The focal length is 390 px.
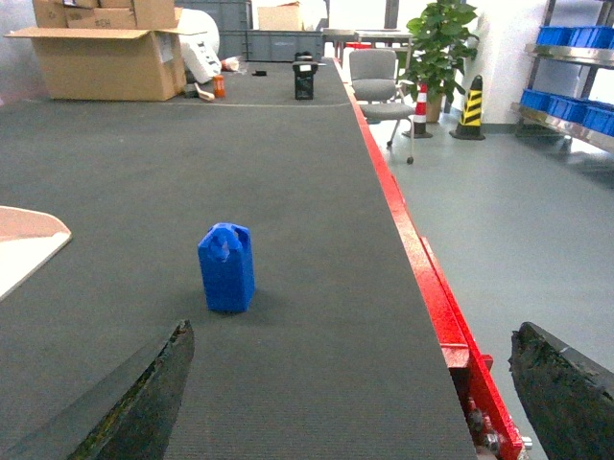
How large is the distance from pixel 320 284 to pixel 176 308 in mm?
171

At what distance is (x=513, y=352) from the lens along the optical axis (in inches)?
3.73

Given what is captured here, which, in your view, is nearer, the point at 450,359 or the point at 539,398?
the point at 539,398

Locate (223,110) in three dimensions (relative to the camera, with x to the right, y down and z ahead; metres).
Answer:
(-0.326, -0.464, 1.376)

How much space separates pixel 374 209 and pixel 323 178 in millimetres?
173

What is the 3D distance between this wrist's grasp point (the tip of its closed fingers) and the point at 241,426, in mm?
254

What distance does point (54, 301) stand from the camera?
1.448 feet

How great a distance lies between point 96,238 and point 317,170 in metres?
0.46

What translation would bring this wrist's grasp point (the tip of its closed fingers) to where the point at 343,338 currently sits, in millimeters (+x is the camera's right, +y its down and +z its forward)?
(22, 79, 292)

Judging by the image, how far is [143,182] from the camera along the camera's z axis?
30.43 inches

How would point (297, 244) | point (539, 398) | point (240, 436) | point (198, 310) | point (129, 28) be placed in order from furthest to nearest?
1. point (129, 28)
2. point (297, 244)
3. point (198, 310)
4. point (240, 436)
5. point (539, 398)

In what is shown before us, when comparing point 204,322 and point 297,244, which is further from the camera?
point 297,244

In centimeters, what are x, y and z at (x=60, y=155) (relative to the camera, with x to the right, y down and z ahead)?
(-60.7, -20.2, 91.6)

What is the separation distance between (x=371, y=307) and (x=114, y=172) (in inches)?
26.07

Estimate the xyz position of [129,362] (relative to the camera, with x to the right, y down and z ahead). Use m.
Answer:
(-0.037, 0.025, 0.078)

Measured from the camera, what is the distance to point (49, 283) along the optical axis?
0.47m

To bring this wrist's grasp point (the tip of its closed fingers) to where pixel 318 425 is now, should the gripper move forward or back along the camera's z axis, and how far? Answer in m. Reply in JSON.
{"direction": "forward", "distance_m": 0.209}

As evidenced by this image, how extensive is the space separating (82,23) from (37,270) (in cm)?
132.7

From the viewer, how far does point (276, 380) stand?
1.137ft

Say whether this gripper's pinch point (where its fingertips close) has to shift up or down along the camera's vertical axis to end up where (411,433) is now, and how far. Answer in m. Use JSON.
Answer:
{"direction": "down", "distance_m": 0.132}

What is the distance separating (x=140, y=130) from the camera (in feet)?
3.67

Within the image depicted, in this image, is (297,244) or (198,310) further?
(297,244)

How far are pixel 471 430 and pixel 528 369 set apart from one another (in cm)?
29.0

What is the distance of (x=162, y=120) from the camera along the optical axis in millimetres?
1227

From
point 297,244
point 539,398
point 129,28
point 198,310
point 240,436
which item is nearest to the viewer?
point 539,398

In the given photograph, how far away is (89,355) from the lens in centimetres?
37.2

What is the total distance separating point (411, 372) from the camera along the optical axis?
357 millimetres
